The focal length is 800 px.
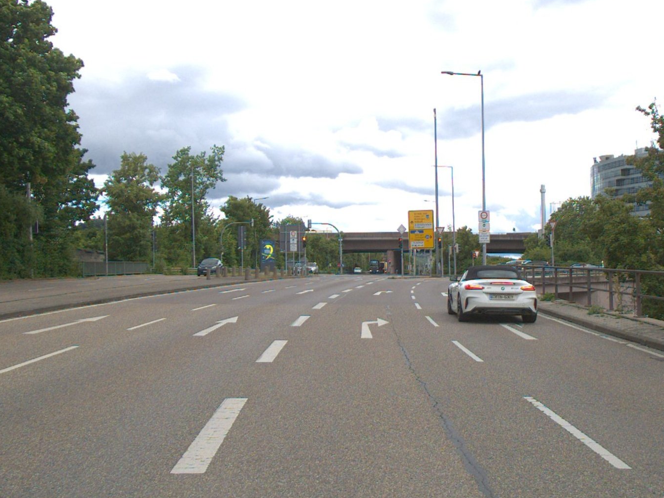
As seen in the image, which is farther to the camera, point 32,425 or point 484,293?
point 484,293

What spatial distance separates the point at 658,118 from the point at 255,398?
17652 millimetres

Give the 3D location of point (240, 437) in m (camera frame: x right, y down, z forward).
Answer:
(-0.77, 1.52, 6.81)

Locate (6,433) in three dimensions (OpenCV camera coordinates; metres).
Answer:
(-2.79, 1.51, 7.05)

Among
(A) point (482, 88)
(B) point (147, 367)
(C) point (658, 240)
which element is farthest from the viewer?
(A) point (482, 88)

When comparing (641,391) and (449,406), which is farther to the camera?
(641,391)

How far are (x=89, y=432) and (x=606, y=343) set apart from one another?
1007 centimetres

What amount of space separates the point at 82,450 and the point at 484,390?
14.7 feet

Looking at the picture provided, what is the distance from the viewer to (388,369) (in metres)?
10.9

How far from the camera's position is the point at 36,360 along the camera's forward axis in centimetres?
1176

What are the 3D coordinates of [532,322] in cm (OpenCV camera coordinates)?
(468, 164, 1834)

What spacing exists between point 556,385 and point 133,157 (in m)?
65.5

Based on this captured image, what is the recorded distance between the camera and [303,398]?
8.54 metres

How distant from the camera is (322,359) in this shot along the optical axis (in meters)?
11.9

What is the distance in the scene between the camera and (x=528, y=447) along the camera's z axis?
21.2ft

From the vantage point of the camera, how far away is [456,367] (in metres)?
11.0

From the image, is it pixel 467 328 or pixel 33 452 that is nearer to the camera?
pixel 33 452

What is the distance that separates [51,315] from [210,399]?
13.0 meters

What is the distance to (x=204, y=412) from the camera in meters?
7.98

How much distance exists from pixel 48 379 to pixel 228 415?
3511 mm

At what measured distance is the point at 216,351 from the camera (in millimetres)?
12862

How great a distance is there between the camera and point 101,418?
7.58m

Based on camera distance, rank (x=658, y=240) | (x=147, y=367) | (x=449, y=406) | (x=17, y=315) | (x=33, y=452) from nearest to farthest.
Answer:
(x=33, y=452)
(x=449, y=406)
(x=147, y=367)
(x=17, y=315)
(x=658, y=240)
